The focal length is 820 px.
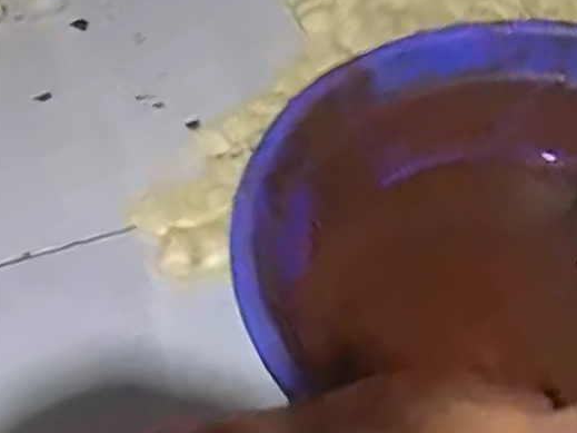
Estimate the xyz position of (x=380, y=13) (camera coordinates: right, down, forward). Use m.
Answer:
(0.105, -0.229, 0.933)

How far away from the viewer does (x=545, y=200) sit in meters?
0.69

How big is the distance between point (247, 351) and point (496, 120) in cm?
30.2

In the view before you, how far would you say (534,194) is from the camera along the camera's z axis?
2.282 ft

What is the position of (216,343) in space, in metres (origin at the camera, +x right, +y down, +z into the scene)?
(-0.066, 0.117, 0.749)

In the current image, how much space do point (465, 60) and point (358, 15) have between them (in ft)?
0.90

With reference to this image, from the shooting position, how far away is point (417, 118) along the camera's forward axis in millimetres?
700

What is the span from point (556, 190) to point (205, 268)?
307 mm

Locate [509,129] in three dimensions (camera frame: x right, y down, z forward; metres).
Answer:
(0.190, -0.074, 0.699)

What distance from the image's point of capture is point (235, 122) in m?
0.80

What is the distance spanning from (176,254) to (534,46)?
1.138ft

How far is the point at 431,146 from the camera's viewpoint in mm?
709

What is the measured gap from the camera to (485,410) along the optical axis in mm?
394

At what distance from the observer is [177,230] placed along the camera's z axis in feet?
2.41

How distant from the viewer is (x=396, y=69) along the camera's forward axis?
68.1cm

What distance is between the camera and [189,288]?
726mm
